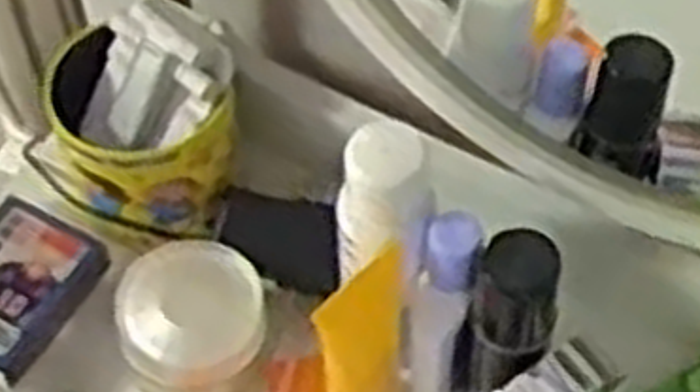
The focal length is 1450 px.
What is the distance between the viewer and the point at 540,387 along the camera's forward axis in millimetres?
636

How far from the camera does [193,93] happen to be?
71.1 centimetres

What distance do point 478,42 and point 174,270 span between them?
17.9 centimetres

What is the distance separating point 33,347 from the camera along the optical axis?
71.1cm

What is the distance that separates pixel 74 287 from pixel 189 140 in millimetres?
91

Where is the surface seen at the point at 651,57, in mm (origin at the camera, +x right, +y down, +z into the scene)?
(143, -66, 678)

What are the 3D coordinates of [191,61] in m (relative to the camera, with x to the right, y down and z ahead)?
(-0.075, -0.065, 0.709)

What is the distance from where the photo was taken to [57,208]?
0.771 meters

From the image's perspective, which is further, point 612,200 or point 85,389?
point 85,389

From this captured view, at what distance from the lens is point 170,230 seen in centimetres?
74.3

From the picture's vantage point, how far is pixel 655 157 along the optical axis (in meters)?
0.693

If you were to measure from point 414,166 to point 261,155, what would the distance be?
0.172 m

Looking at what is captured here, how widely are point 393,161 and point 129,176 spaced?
0.518ft

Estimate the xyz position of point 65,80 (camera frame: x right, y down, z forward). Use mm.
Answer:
(-141, -58, 746)

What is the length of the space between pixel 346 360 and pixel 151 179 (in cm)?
14.5

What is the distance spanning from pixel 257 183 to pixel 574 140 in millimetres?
170

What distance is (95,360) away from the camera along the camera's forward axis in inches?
28.87

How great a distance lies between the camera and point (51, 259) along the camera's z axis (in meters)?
0.729

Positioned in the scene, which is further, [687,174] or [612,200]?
[687,174]

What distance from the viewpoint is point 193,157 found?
71.0cm
